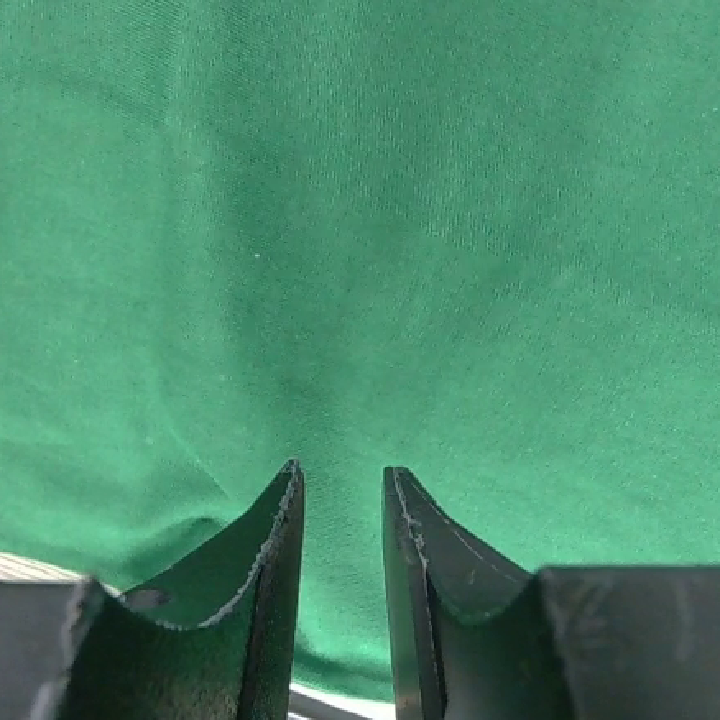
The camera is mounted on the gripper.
teleop check: sideways distance from claw to the green cloth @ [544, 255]? Round it. Reply in plain English.
5cm right, roughly.

How far forward of the tool tip is the green cloth, along the tool axis? Round it. Reply in plain English.
4cm forward.

